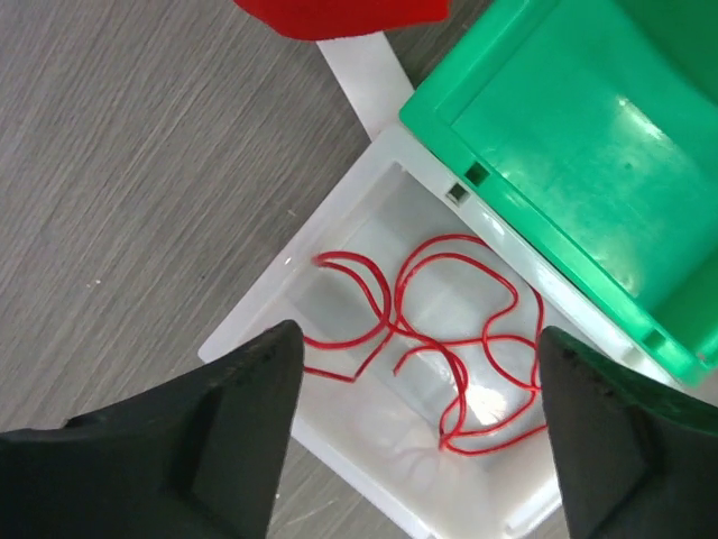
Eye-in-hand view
- the green plastic bin at (669, 129) camera distance (cm): 24
- tool tip to the white plastic bin at (454, 496) (cm): 12
- the green plastic bin at (669, 129) left-right relation to gripper: right
